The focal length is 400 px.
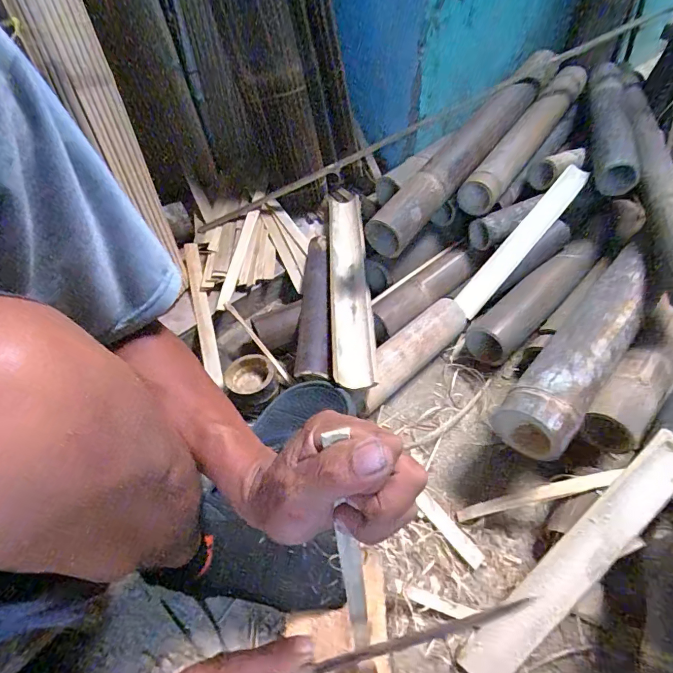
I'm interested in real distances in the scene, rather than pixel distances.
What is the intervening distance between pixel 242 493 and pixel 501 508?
1.279 ft

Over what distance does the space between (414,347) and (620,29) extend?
78.4 centimetres

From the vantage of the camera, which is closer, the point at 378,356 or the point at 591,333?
the point at 591,333

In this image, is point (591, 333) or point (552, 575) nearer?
point (552, 575)

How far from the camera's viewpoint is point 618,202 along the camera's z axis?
2.537ft

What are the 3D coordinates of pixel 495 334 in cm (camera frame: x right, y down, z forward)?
(25.0, -0.3, 63.6)

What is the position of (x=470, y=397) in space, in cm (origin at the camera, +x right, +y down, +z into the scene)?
(21.4, 9.7, 64.4)

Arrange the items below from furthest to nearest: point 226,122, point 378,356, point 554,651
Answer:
point 226,122
point 378,356
point 554,651

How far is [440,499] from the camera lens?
1.838 ft

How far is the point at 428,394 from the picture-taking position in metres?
0.654

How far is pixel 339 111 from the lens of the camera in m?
0.759

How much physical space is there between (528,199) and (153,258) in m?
0.717

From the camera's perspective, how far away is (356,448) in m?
0.210

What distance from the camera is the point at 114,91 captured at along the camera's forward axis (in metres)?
0.567

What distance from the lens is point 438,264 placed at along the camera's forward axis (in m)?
0.770

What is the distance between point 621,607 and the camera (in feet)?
1.452

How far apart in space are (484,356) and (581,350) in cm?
18.0

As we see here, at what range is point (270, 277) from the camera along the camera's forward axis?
0.759 m

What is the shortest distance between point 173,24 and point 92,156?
0.709m

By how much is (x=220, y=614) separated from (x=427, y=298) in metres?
0.557

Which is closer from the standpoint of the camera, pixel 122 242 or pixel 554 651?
pixel 122 242

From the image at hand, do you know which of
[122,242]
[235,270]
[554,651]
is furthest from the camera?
[235,270]

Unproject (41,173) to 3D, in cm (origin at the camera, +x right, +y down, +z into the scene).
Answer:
(-15.1, -8.3, 20.6)
